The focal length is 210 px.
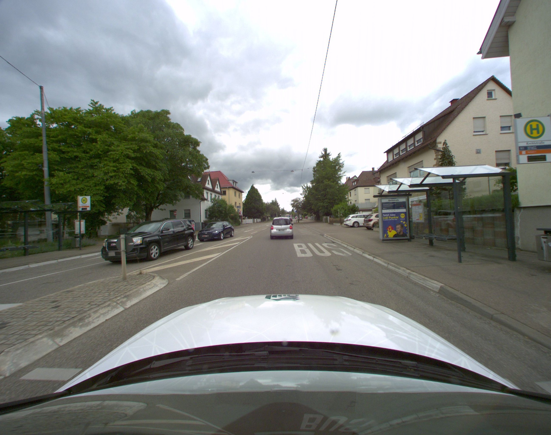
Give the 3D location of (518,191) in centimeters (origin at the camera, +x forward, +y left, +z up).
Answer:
(666, -772, 79)

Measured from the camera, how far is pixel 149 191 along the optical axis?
20071 millimetres

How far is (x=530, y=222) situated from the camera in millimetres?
6288

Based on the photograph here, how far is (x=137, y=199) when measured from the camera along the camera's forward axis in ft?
66.8

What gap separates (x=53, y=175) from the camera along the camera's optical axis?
16343mm

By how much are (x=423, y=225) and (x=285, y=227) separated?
930cm

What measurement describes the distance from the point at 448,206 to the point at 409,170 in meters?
12.8

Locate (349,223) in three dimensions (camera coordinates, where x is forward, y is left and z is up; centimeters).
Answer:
(2318, -787, -80)

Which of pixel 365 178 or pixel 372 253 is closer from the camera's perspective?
pixel 372 253

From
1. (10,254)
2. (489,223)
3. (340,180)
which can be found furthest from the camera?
(340,180)

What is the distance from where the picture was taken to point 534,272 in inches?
173

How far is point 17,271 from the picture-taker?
782 cm

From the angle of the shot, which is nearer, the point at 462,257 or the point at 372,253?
the point at 462,257

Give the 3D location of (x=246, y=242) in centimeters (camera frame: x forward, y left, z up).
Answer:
(1273, 203, -163)

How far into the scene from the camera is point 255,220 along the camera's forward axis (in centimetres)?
6506

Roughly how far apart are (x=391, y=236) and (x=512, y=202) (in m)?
4.19

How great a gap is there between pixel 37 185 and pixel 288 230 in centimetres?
1926

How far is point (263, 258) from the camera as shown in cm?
772

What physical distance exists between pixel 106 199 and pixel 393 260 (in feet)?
76.6

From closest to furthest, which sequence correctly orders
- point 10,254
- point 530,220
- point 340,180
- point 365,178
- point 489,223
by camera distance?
point 530,220 < point 489,223 < point 10,254 < point 340,180 < point 365,178

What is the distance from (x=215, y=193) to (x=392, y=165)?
1198 inches

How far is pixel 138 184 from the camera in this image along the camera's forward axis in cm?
1969

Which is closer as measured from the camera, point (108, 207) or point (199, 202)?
point (108, 207)
